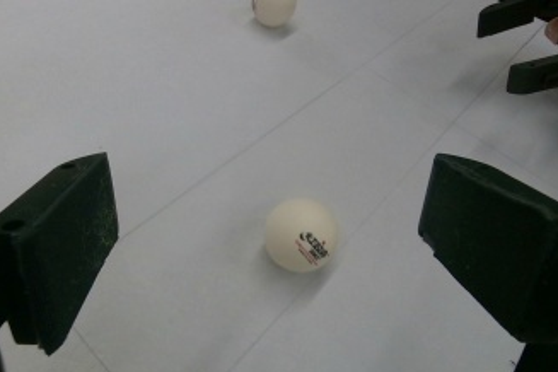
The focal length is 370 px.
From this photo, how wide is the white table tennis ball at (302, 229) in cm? Somewhere near 3.6 centimetres.
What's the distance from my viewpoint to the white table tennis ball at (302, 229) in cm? Roughly 18.4 centimetres from the viewpoint.
